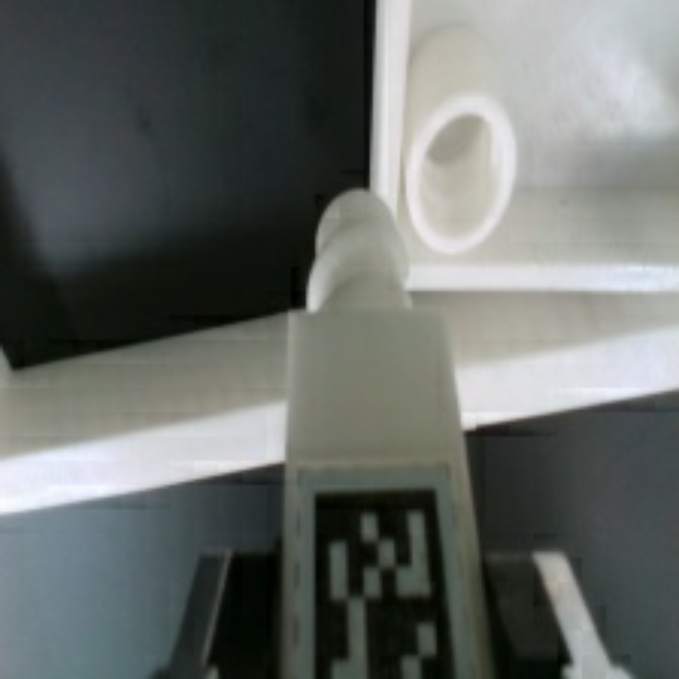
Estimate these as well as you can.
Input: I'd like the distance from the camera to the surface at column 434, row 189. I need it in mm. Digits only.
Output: 161
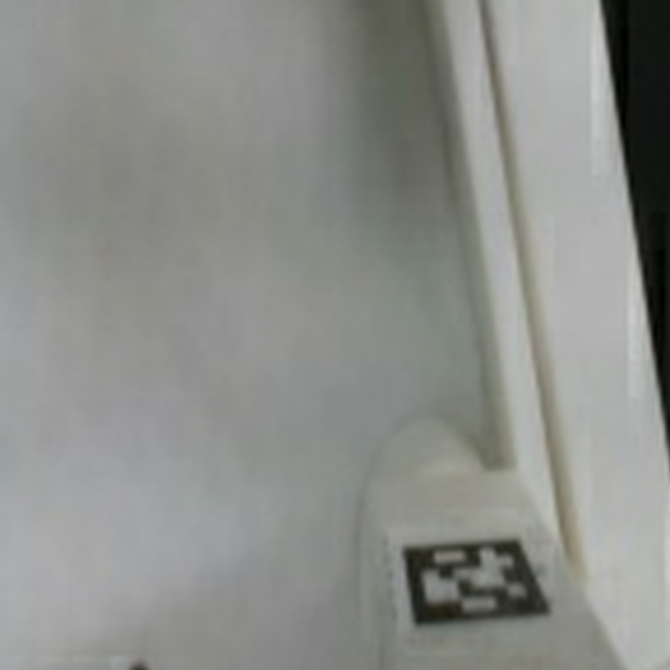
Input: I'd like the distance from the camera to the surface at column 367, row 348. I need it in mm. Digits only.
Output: 169
